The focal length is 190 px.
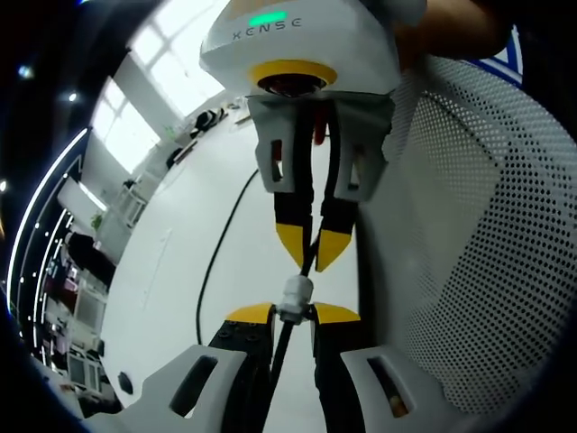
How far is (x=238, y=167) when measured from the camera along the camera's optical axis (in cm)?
56.6

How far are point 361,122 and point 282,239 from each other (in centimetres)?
9.2

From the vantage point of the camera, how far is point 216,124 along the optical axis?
122.7 cm

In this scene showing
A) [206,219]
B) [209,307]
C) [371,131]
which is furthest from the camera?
[206,219]

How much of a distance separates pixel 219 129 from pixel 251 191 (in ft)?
2.901

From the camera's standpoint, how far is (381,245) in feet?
0.774

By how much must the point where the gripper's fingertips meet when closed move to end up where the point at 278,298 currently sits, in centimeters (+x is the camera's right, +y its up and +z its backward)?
(-2.3, -5.8, -14.4)

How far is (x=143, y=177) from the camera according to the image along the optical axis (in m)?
2.375

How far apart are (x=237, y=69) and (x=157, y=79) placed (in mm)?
3213

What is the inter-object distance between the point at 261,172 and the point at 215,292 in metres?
0.287

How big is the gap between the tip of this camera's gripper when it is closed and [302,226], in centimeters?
5.4

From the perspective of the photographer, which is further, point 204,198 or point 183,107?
point 183,107

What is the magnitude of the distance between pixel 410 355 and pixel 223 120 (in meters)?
1.543

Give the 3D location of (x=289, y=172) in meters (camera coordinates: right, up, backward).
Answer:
(-0.001, 0.027, -0.112)

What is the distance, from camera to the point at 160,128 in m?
2.216

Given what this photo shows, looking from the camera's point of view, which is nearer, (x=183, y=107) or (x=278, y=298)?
(x=278, y=298)

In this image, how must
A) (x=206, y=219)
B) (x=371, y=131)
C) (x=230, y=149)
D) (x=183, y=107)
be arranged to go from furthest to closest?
(x=183, y=107), (x=230, y=149), (x=206, y=219), (x=371, y=131)

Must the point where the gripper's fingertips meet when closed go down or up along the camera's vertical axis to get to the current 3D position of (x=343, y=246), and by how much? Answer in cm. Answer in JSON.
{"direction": "up", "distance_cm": 4.0}

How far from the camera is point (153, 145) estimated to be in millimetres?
2442

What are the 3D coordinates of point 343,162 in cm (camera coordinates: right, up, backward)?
(2.7, 2.9, -9.6)

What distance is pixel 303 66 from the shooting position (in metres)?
0.037

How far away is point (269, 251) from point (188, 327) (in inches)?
9.04

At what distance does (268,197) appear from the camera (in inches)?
16.01

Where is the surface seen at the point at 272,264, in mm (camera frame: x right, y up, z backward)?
(-30, -75, -299)

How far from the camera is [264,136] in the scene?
106 mm

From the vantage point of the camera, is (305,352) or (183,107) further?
(183,107)

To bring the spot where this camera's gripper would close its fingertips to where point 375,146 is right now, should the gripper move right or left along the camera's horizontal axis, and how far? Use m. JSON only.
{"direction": "right", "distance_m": 0.040}
